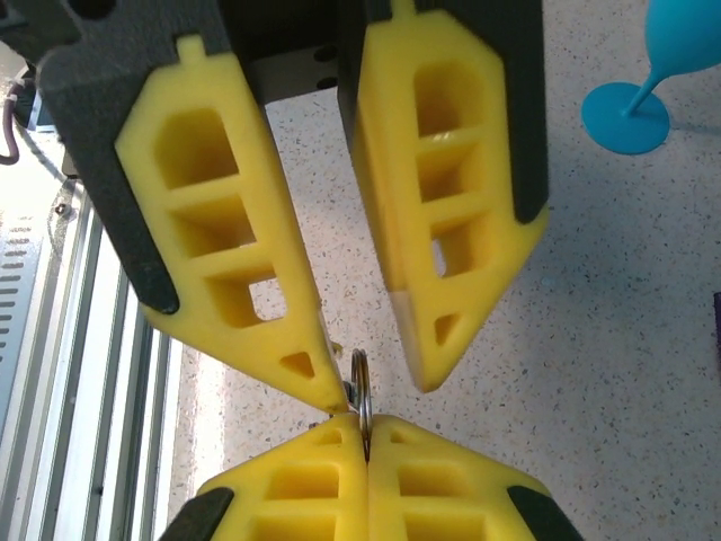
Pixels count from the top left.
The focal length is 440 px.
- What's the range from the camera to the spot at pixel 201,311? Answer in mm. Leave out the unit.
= 71
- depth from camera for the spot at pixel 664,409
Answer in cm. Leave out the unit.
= 30.6
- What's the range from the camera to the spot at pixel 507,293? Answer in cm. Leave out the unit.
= 33.8
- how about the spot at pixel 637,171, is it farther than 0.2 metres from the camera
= yes
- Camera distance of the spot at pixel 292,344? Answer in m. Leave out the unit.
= 0.075
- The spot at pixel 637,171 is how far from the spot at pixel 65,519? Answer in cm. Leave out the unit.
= 50.7
